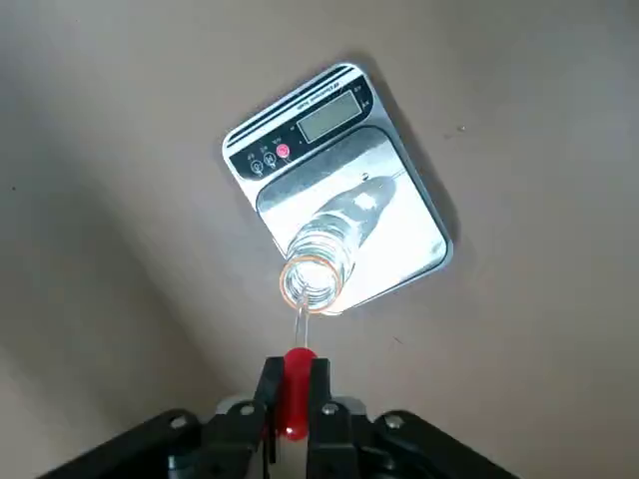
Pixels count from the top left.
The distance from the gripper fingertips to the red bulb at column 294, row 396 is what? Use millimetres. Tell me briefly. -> I estimate 26 millimetres.
